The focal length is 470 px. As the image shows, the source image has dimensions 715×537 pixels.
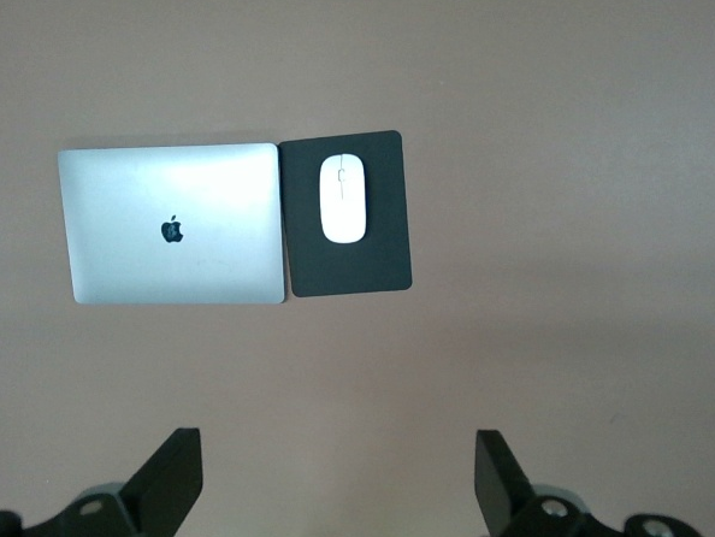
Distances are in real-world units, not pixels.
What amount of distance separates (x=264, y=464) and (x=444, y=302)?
35.5 cm

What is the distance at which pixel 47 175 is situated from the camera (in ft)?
2.125

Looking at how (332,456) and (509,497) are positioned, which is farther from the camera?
(332,456)

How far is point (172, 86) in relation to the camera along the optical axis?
24.31 inches

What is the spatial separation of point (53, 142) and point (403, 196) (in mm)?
481

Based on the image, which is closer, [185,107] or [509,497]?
[509,497]

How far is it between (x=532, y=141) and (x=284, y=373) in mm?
455

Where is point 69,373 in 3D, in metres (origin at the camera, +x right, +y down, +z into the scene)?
(-0.423, 0.155, 0.686)

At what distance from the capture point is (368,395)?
2.142 ft

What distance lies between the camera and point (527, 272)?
61.2 centimetres

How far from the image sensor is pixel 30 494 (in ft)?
2.360

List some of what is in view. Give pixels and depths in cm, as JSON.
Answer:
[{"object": "mat", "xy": [382, 243], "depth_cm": 62.1}]

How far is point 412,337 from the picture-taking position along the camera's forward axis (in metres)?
0.636

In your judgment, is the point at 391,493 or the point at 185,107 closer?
the point at 185,107

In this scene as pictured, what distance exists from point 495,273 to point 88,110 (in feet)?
1.922

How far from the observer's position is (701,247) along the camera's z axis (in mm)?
588

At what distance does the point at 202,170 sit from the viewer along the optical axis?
2.027 feet

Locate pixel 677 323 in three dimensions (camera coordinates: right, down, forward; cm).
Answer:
(42.4, 7.3, 60.4)
